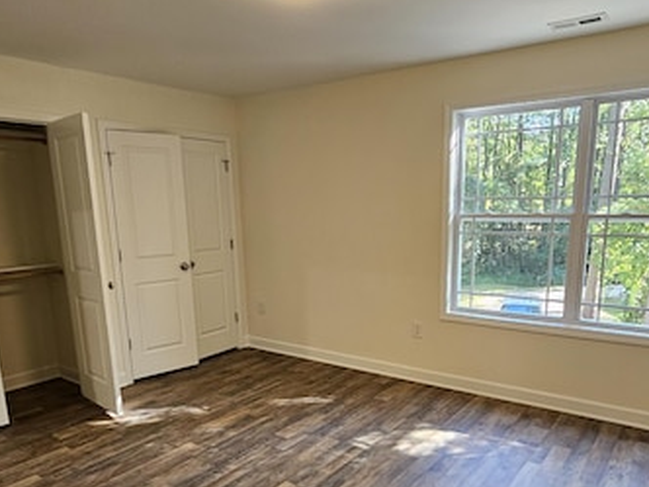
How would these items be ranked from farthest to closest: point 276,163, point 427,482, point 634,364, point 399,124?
1. point 276,163
2. point 399,124
3. point 634,364
4. point 427,482

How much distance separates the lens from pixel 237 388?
4017 millimetres

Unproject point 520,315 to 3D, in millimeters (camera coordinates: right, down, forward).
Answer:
(1445, 549, 3555)

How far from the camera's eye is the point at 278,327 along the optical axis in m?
5.04

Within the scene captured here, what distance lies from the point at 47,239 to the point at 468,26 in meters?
3.68

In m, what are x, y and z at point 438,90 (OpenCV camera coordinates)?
(0.86, -1.10, 3.83)

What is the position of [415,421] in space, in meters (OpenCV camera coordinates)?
(0.63, 1.23, 3.27)

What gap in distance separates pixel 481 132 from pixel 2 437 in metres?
3.93

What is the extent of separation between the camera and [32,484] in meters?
2.63

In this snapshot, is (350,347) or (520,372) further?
(350,347)

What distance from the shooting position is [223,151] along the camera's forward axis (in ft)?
16.5

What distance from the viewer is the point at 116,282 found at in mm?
4120

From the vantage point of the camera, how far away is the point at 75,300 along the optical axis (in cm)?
388

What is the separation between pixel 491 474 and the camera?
2.57 metres

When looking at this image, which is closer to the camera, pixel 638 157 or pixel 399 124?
pixel 638 157

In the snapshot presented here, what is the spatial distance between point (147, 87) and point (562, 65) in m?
3.21

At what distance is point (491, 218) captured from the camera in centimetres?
371

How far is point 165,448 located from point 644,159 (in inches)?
137

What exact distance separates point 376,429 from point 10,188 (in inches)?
138

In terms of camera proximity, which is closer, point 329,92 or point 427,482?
point 427,482

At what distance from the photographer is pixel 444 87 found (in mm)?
3799

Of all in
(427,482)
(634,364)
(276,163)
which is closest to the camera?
(427,482)

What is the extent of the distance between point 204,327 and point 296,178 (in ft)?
5.54
